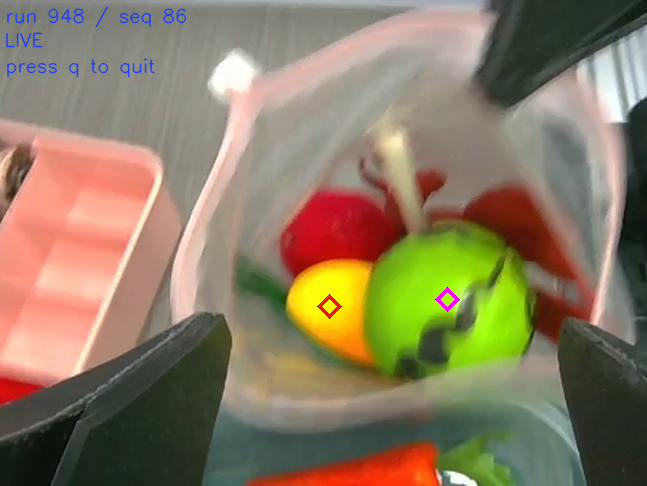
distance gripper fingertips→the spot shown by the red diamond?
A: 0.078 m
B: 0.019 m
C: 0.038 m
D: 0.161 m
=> D
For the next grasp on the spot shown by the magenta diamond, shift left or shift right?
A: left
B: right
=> B
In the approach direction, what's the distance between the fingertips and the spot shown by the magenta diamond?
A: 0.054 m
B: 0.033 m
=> A
